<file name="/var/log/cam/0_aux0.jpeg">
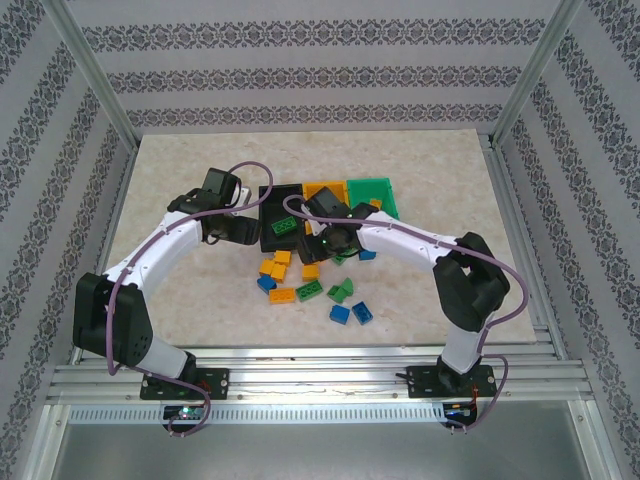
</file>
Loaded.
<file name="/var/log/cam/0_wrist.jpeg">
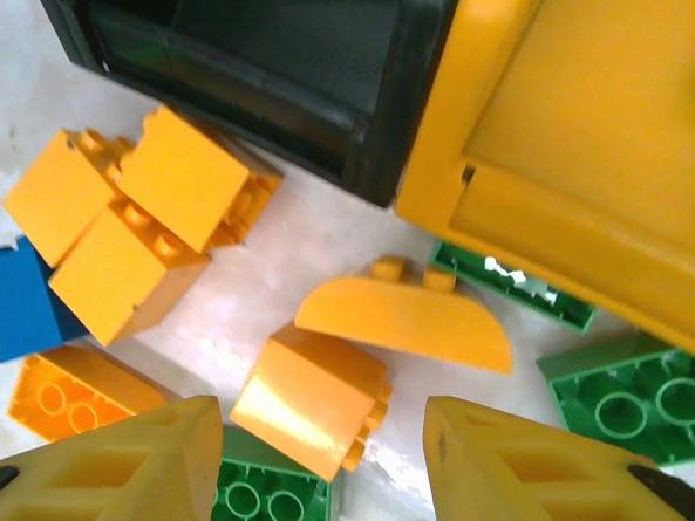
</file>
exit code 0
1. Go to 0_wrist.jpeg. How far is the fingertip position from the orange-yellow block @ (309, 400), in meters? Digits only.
0.050
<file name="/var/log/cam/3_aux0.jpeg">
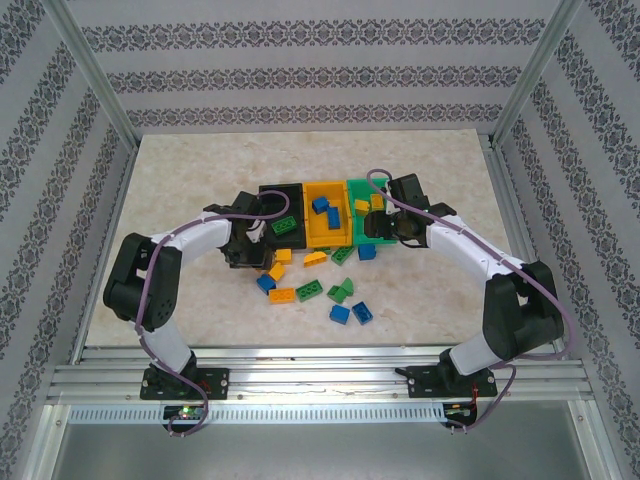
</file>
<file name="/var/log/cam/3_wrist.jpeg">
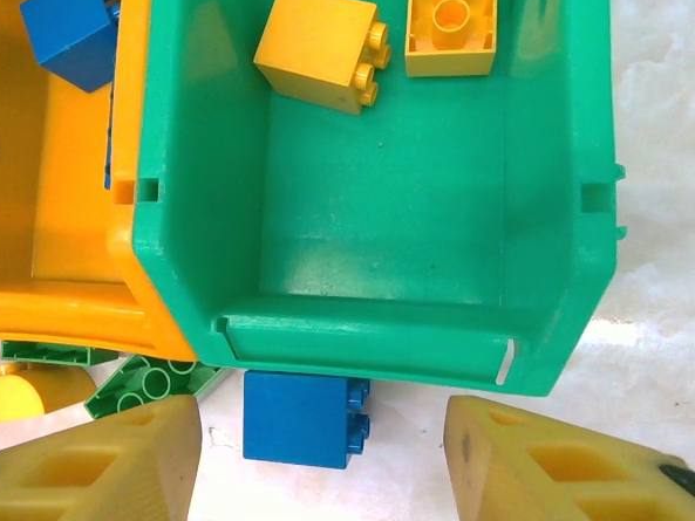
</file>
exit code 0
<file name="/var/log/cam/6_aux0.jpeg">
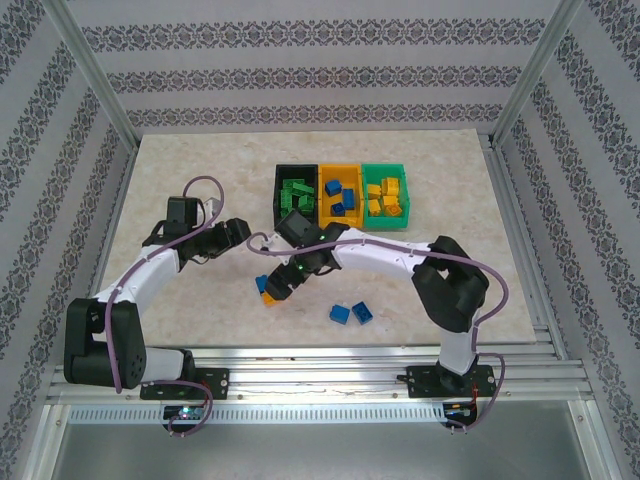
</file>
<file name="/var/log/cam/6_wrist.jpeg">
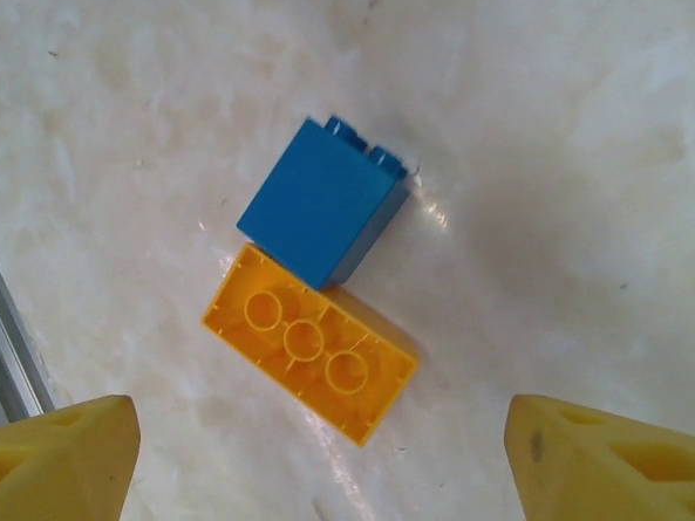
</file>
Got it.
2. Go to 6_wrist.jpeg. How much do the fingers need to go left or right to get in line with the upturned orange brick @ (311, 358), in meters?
left by 0.003
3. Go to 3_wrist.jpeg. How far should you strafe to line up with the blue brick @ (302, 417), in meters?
left by 0.006
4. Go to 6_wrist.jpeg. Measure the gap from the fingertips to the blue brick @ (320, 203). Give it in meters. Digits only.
0.059
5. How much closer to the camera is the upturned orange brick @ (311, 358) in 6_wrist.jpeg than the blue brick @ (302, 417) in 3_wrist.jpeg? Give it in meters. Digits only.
0.023
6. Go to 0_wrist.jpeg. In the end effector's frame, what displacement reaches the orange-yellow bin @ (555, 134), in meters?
right by 0.074 / up by 0.041 / forward by 0.076
